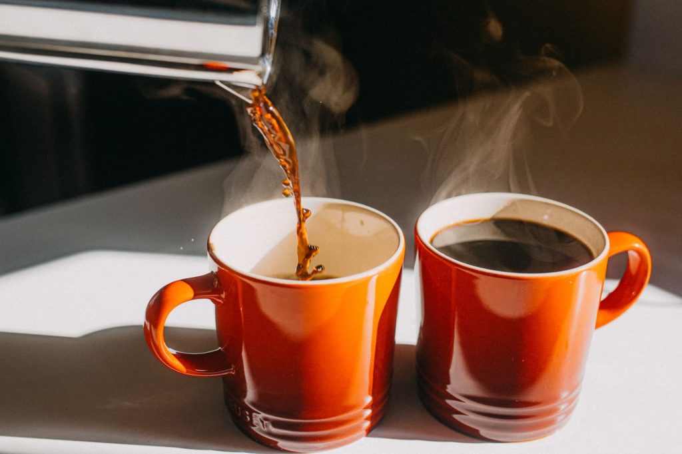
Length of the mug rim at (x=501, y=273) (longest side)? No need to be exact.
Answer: 9 centimetres
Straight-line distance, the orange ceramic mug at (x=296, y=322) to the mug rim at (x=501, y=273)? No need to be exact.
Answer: 9 centimetres
